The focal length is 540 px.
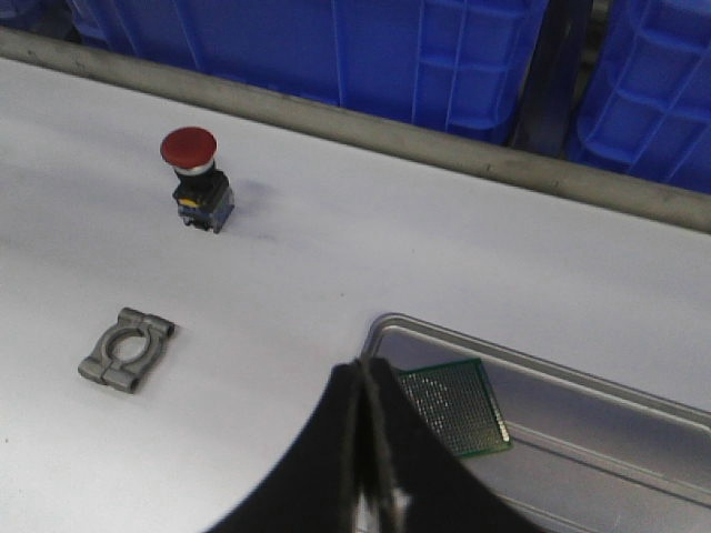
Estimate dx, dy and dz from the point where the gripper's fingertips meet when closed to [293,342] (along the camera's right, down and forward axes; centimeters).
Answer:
(-4.5, 2.7, 24.8)

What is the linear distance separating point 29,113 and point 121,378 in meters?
0.30

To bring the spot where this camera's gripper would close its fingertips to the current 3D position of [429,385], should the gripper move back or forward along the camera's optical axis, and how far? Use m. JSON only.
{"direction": "forward", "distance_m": 0.228}

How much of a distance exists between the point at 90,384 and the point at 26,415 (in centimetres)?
3.8

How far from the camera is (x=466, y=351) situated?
360 mm

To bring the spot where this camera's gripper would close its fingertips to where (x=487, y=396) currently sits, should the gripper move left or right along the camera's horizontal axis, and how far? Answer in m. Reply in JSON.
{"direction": "right", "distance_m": 0.079}

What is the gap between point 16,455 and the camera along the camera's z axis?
1.043 feet

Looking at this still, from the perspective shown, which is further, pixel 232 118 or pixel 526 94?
pixel 232 118

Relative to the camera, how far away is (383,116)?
452mm

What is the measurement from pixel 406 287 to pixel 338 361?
0.07 m

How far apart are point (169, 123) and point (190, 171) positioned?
0.14 metres

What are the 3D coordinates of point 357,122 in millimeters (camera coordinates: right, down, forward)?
(-2, -111, 454)

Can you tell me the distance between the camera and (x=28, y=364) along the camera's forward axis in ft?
1.16

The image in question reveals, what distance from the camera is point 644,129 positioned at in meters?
0.38

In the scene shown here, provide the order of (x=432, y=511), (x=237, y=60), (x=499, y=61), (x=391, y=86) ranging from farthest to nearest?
(x=237, y=60) → (x=391, y=86) → (x=499, y=61) → (x=432, y=511)

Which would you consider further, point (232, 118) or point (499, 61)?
point (232, 118)

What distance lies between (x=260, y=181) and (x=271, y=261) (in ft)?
0.27

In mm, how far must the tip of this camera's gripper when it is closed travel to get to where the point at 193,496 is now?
235

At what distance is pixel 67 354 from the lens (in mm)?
357

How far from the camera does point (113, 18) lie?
0.47 metres

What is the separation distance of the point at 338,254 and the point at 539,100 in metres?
0.21

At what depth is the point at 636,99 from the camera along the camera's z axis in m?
0.36

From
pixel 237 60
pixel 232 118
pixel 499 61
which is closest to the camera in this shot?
pixel 499 61

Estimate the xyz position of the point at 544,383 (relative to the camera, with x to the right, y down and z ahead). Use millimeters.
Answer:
(117, 82, 347)

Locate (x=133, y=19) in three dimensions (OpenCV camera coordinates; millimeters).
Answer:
(-189, -197, 459)

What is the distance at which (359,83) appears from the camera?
43.2 centimetres

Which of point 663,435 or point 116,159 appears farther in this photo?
point 116,159
